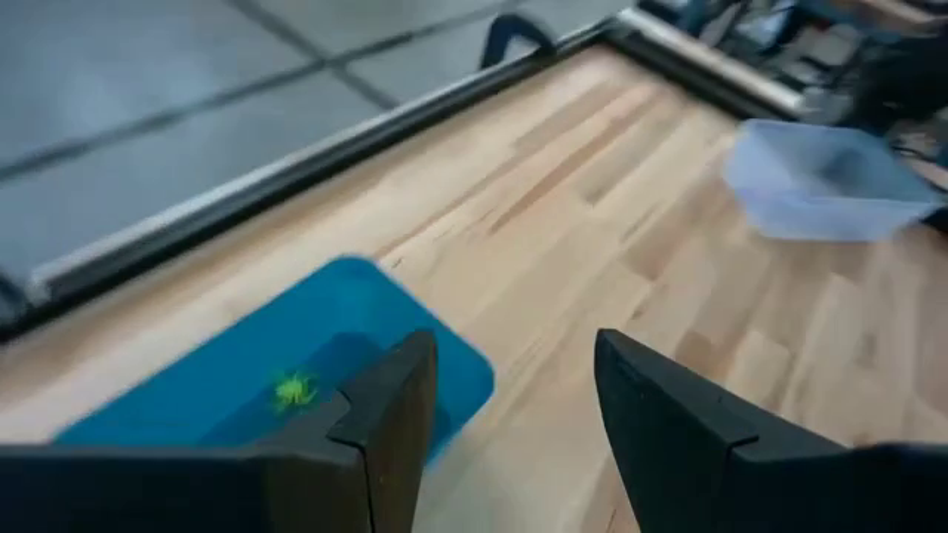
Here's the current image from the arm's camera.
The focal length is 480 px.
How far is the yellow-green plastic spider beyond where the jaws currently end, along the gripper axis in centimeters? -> 16.2 cm.
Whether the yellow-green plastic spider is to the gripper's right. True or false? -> False.
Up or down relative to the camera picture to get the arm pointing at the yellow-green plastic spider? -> Down.
